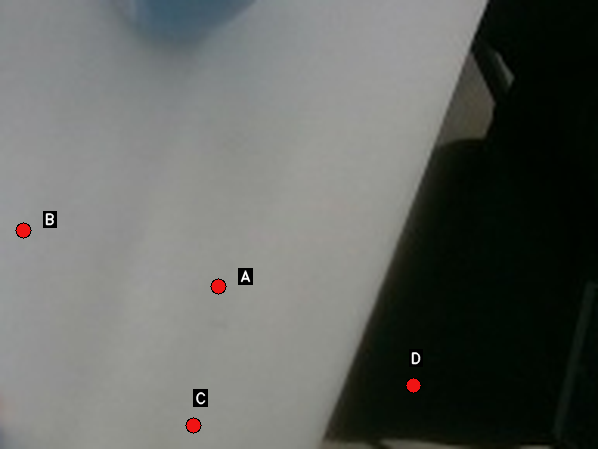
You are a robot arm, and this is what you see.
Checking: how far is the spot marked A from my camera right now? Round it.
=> 27 centimetres.
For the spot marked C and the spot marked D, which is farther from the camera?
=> The spot marked D.
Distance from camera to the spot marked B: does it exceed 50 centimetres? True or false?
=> False.
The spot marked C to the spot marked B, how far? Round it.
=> 11 centimetres.
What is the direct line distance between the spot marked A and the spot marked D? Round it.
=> 18 centimetres.
